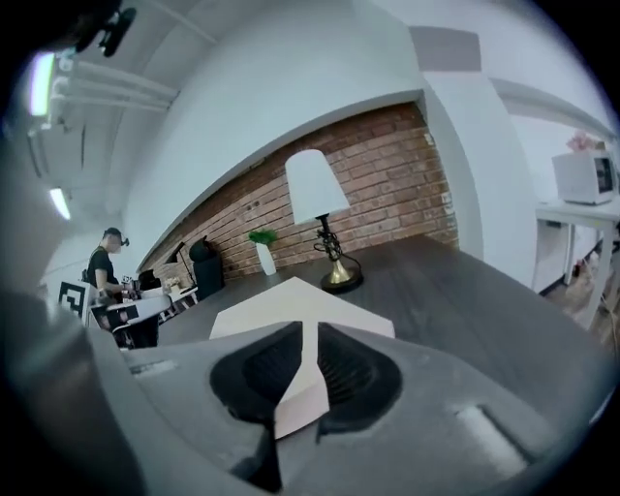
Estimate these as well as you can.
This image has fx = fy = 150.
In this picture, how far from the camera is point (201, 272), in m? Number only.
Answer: 1.098
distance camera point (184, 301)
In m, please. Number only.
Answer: 1.206
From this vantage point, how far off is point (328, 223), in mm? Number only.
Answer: 796
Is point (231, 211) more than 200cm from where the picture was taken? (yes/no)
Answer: No
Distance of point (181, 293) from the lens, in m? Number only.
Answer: 1.176
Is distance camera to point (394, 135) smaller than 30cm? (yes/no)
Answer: No
